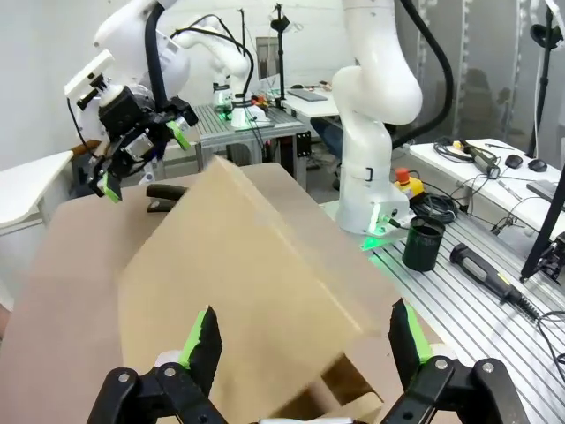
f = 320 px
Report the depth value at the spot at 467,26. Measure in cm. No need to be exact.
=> That's 213 centimetres.
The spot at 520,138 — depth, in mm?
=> Approximately 2173 millimetres.
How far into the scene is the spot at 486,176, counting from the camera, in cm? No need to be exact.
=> The camera is 84 centimetres from the spot at 486,176.
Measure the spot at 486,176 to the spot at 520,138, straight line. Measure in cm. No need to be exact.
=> Around 203 centimetres, point to point.
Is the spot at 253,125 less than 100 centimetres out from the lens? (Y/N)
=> N
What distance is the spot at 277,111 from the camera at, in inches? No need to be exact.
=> Close to 76 inches.
